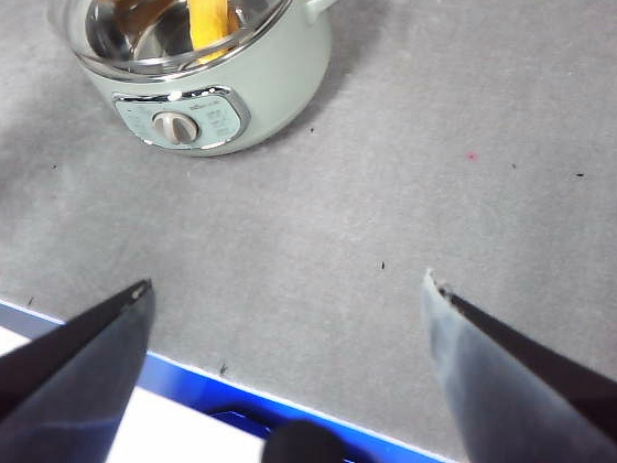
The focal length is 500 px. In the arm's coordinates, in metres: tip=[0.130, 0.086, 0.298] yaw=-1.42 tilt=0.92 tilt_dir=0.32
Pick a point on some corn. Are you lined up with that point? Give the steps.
Corn: at (209, 8)
Going straight down, the gripper lands at: (374, 422)
Gap right in the image ~ -0.132 m
Gap up in the image ~ 0.378 m
Image right, in the arm's axes = (cos(yaw), sin(yaw)) = (cos(-1.42), sin(-1.42)) = (0.150, -0.989)
Image up, in the arm's axes = (-sin(yaw), cos(yaw)) = (0.989, 0.150)
Move = gap right * image right + gap up * image up = -0.132 * (0.150, -0.989) + 0.378 * (0.989, 0.150) = (0.354, 0.187) m
Target = tip + move = (0.130, 0.086) + (0.354, 0.187) = (0.484, 0.273) m
Length of the move = sqrt(0.354**2 + 0.187**2) = 0.400 m
Lined up (within 0.02 m)? 0.400 >= 0.02, so no
